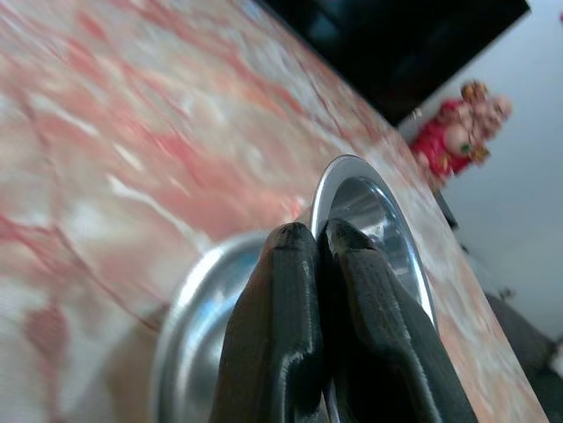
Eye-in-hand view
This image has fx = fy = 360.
Query: Depth reading at the spot at pixel [44, 211], in cm? Answer in JSON.
Result: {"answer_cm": 17}
Query: Can you tell how far the spot at pixel [31, 48] is from the camera, in cm? Answer in JSON.
Result: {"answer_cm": 23}
Query: Estimate how far the spot at pixel [189, 196] lies from the spot at pixel [31, 48] in the physical scene. Use cm. Answer in JSON.
Result: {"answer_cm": 14}
Query: Estimate how far from the lens the spot at pixel [467, 149] is. Use cm. Answer in JSON.
Result: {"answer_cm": 149}
Query: How far is the spot at pixel [187, 102] from me, looking through this camera, in cm? Answer in JSON.
Result: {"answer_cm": 31}
Query: How far does the spot at pixel [189, 196] lie from the point of view of this shot, in cm? Answer in JSON.
Result: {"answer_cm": 24}
Query: In terms of distance to the camera, which is greater: the spot at pixel [478, 99] or the spot at pixel [356, 261]? Answer in JSON.
Result: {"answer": "spot at pixel [478, 99]"}
Query: What's the as-the-crow-flies distance from the spot at pixel [478, 99] to the spot at pixel [44, 211], in cm? Answer in JSON.
Result: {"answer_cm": 160}
